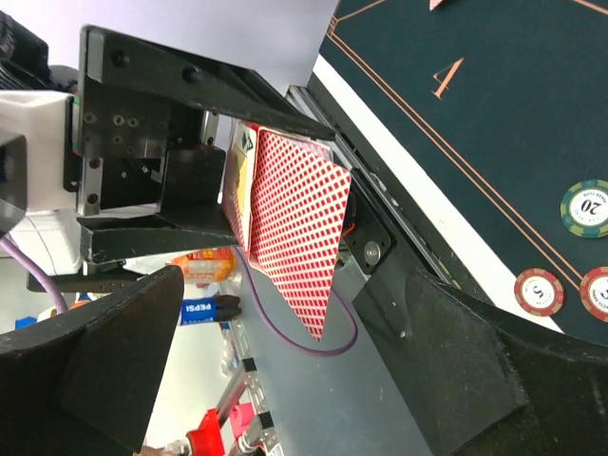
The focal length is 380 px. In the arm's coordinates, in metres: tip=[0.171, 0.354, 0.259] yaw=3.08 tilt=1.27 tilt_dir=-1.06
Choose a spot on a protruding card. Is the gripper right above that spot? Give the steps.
Protruding card: at (296, 228)
Where the gripper would land: (294, 273)
Offset right in the image ≈ 0.008 m
Offset up in the image ≈ 0.018 m
Image right, in the arm's axes = (cos(yaw), sin(yaw)) = (cos(3.08), sin(3.08)) = (-0.998, 0.062)
Image up, in the arm's axes = (-sin(yaw), cos(yaw)) = (-0.062, -0.998)
Move = offset right · image right + offset up · image up = 0.008 · (-0.998, 0.062) + 0.018 · (-0.062, -0.998) = (-0.009, -0.017) m
Target = tip + move = (0.171, 0.354) + (-0.009, -0.017) = (0.162, 0.337) m
Distance to move = √((-0.009)² + (-0.017)²) = 0.019 m
Lined up (within 0.02 m)? 0.019 < 0.02, so yes
